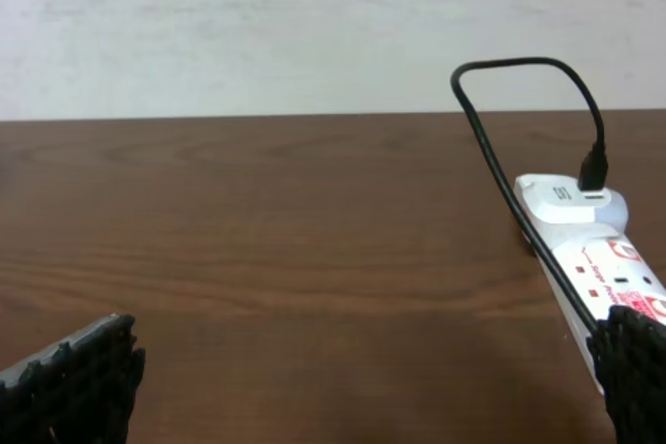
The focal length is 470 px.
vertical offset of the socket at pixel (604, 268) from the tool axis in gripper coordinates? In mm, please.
It's 106 millimeters down.
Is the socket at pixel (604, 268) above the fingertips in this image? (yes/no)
Yes.
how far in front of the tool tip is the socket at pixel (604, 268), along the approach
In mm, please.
Looks like 187 millimeters.
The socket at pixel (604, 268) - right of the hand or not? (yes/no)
Yes
